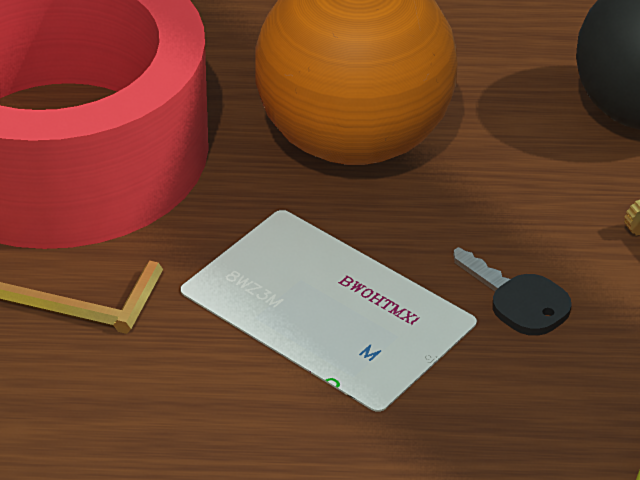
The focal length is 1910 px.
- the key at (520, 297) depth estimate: 634 mm
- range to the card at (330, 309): 633 mm
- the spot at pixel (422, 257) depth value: 653 mm
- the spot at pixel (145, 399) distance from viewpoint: 603 mm
